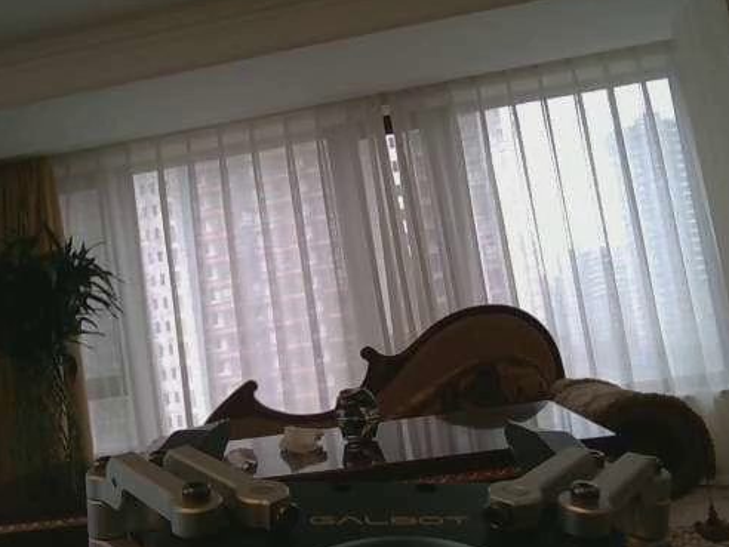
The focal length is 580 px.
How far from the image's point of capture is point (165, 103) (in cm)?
273.2

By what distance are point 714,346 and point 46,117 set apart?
3.460 m

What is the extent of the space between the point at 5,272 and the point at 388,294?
1.830m

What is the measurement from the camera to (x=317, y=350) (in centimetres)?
313.0

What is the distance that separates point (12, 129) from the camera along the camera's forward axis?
2.719m

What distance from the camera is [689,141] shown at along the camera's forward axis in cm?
310.5

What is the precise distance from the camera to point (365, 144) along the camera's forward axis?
127.75 inches

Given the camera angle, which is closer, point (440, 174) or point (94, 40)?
point (94, 40)

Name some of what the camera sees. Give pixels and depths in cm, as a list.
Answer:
- tissue (301, 441): 107.4 cm
- table (437, 438): 101.7 cm
- dark wrapper (357, 412): 107.2 cm

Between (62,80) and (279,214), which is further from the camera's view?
(279,214)

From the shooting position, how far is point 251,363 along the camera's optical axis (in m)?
3.148

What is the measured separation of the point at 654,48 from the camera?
10.430 ft

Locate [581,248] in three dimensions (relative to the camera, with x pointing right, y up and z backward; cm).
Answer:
(113.7, 13.1, -309.5)

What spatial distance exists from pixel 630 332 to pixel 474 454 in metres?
2.451

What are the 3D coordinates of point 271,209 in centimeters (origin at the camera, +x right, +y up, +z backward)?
(-51.9, 35.4, -323.2)

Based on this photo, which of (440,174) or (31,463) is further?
(440,174)

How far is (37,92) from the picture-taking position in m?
2.452

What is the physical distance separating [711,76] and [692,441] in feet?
5.271
